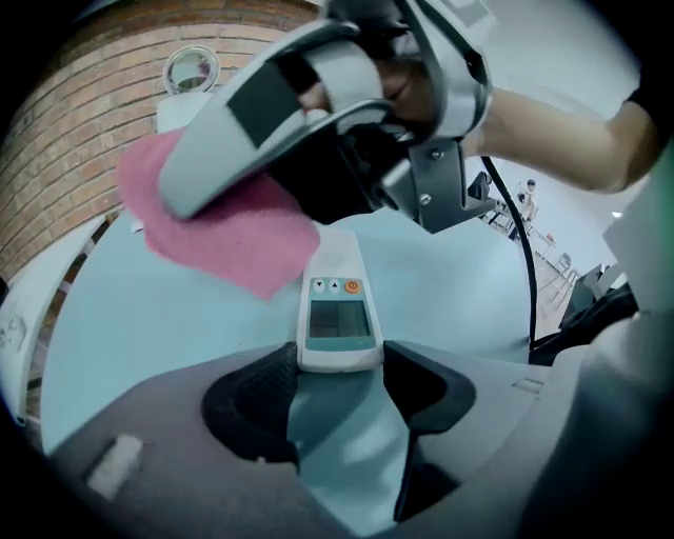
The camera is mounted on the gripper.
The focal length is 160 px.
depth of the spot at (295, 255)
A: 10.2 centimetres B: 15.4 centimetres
A
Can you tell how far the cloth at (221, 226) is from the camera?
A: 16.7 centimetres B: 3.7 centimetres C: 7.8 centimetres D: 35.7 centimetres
C
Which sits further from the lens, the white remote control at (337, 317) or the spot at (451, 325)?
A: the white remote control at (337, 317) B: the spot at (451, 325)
B
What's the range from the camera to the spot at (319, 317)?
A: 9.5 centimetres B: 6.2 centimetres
A
